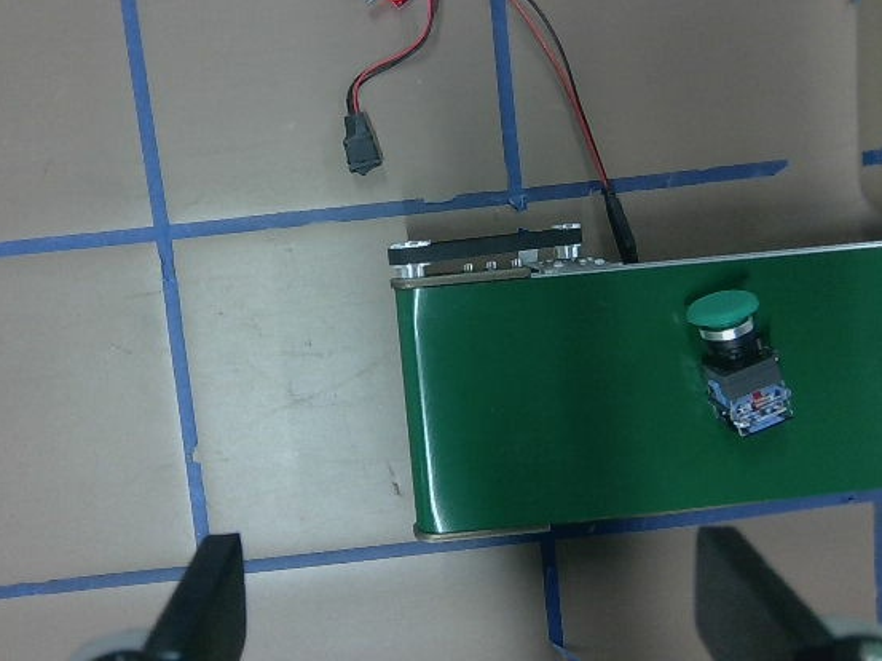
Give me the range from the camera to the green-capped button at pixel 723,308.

Approx. 427 millimeters

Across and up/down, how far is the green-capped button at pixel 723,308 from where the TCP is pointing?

Right: 168 millimeters, up: 11 millimeters

